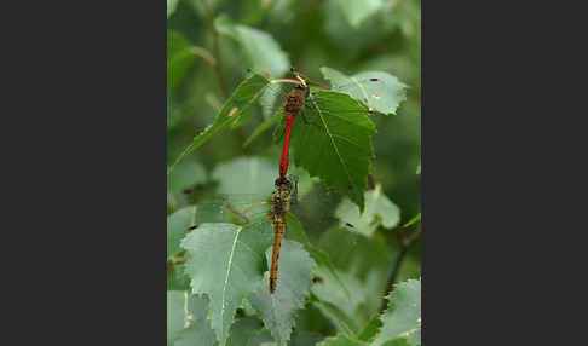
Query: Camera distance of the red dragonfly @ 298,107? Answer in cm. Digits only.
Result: 32.9
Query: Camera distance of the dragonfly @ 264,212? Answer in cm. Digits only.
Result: 34.4
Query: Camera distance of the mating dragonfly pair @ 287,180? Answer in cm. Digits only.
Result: 33.6
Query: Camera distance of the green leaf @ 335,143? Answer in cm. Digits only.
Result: 33.4
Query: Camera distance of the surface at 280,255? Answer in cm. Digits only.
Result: 32.5
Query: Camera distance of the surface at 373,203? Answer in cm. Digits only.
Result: 38.2
